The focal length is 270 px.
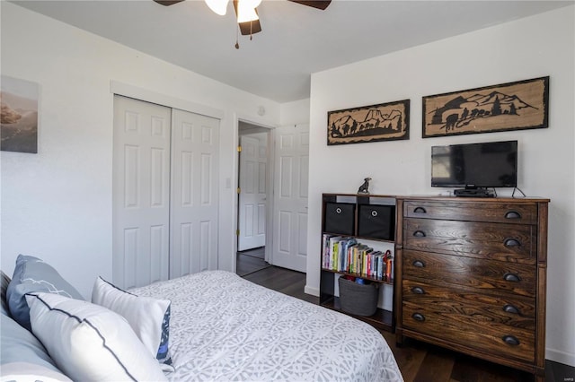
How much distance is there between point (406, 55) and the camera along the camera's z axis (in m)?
2.57

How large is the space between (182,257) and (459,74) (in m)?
3.28

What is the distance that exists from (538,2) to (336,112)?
168 cm

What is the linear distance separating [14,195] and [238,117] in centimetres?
237

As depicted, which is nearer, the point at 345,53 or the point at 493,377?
the point at 493,377

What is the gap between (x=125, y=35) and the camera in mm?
2424

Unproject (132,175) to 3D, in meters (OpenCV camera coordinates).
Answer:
(-1.55, -0.16, 2.74)

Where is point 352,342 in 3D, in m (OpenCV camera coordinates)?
(0.27, 0.62, 1.12)

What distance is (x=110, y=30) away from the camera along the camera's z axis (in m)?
2.36

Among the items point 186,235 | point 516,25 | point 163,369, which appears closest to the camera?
point 163,369

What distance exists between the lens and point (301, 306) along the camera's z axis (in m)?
1.45

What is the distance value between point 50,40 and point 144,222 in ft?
5.61

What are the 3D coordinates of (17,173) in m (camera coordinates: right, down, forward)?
(-2.00, -0.13, 2.03)

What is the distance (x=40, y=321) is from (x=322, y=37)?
2544 mm

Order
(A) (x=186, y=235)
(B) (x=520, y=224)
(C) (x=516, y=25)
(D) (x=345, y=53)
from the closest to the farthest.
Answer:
1. (B) (x=520, y=224)
2. (C) (x=516, y=25)
3. (D) (x=345, y=53)
4. (A) (x=186, y=235)

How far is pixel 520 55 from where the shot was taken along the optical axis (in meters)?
2.08

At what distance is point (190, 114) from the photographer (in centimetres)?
318

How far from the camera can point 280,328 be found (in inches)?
47.3

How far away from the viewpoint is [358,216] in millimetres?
2582

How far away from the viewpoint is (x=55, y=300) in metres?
0.80

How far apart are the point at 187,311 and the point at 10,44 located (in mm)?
2358

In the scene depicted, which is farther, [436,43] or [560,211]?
[436,43]
